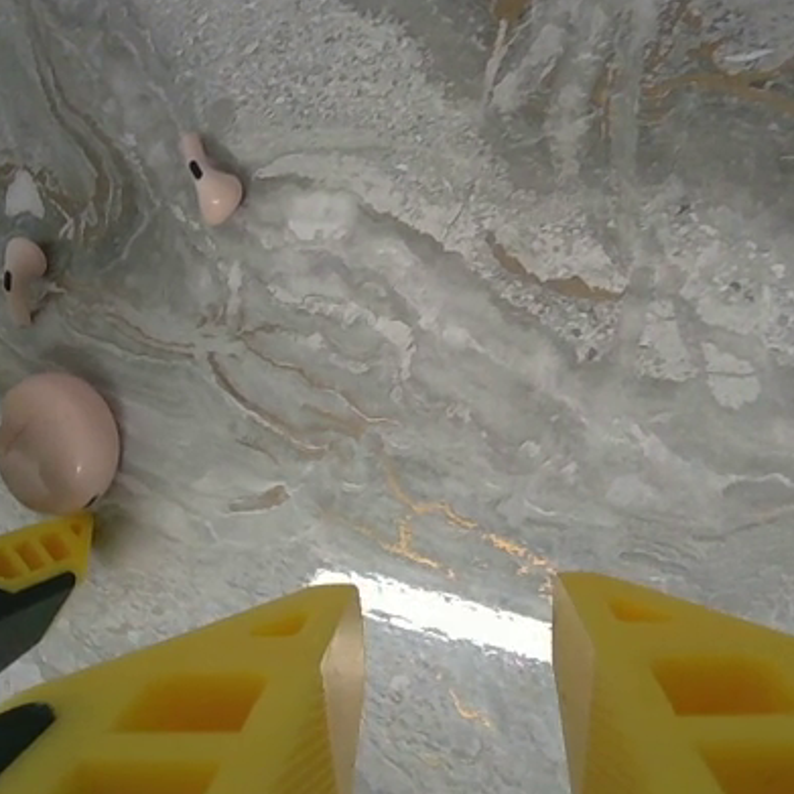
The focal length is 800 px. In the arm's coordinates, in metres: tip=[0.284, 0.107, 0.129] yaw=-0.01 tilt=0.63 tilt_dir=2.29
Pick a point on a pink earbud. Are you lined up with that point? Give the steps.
Pink earbud: pixel (23, 260)
Where the gripper would land if lowered straight down: (655, 458)
Error right in the image ≈ -0.218 m
Error up in the image ≈ 0.059 m
Image right, in the arm's axes = (cos(yaw), sin(yaw)) = (cos(-0.01), sin(-0.01)) = (1.000, -0.010)
Image up, in the arm's axes = (-sin(yaw), cos(yaw)) = (0.010, 1.000)
Move = error right * image right + error up * image up = -0.218 * (1.000, -0.010) + 0.059 * (0.010, 1.000) = (-0.217, 0.061) m
Goal = tip + move = (0.284, 0.107) + (-0.217, 0.061) = (0.067, 0.168) m
Distance to move = sqrt((-0.217)^2 + 0.061^2) = 0.225 m
Lined up (within 0.02 m)? 0.225 >= 0.02, so no
